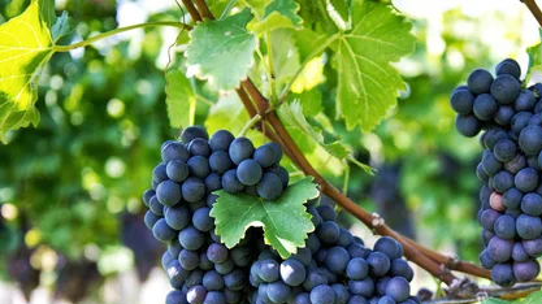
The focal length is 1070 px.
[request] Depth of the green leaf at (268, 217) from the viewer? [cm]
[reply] 62.2
